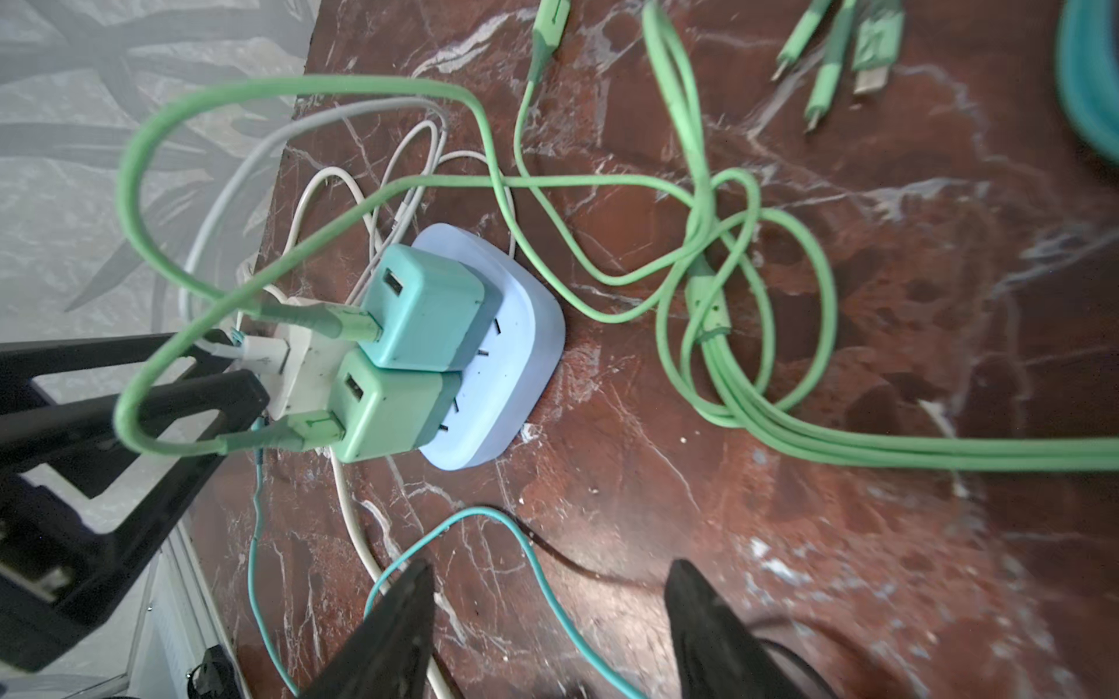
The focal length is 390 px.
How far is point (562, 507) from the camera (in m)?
0.19
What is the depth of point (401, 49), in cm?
28.6
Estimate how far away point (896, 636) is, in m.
0.12
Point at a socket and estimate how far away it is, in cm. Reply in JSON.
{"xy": [507, 374], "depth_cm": 17.2}
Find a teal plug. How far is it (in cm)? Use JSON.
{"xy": [429, 302], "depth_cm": 14.3}
